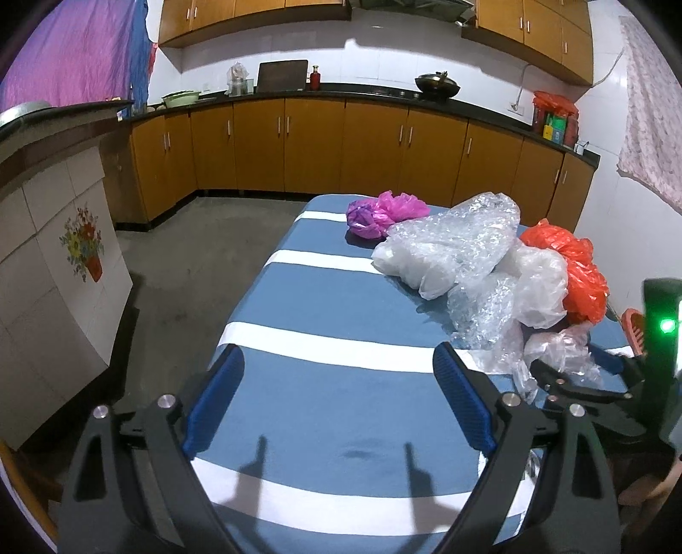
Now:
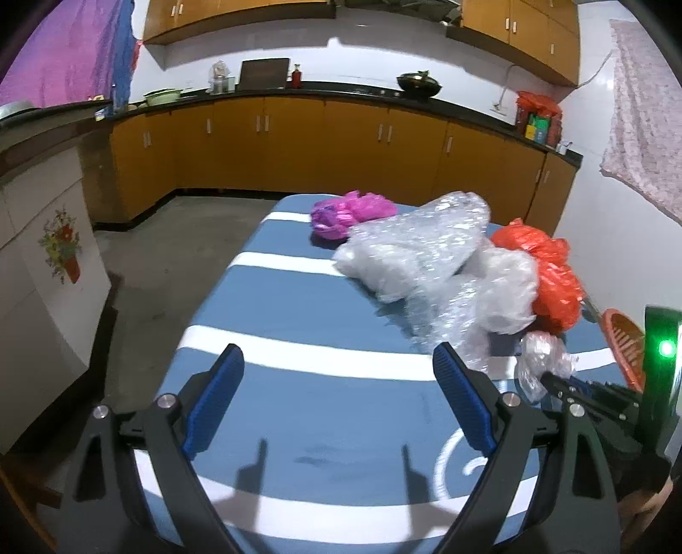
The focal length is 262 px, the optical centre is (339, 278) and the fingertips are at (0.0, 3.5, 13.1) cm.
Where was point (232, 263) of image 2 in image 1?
[270, 260]
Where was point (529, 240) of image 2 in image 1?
[557, 240]
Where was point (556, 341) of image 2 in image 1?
[582, 337]
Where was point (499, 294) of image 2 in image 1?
[535, 290]
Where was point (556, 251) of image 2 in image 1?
[582, 250]
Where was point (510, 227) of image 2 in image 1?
[539, 227]
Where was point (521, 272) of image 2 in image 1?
[553, 270]
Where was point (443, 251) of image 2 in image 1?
[482, 249]
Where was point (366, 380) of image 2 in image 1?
[400, 374]
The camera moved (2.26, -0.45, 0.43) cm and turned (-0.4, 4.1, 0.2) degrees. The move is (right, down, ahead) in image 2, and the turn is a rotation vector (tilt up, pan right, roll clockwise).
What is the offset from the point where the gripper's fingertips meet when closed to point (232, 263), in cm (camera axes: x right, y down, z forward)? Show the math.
In image 1: (270, 260)
Lens distortion: too large to triangulate
Depth ≈ 30.3 cm
Right of the camera ≈ -13.1 cm
Down from the camera ≈ -1.9 cm
From the fingertips = (right, down, depth) - fingertips = (-13.1, -1.9, 30.3) - (0.0, 3.5, 13.1) = (-13.1, -5.4, 17.2) cm
Between the fingers? no
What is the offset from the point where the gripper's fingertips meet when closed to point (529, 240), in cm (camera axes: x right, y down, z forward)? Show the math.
In image 1: (557, 240)
Lens distortion: too large to triangulate
Depth ≈ 23.3 cm
Right of the camera ≈ 21.0 cm
Down from the camera ≈ -4.2 cm
From the fingertips = (right, down, depth) - fingertips = (21.0, -4.2, 23.3) - (0.0, 3.5, 13.1) = (21.0, -7.7, 10.2) cm
Between the fingers? no
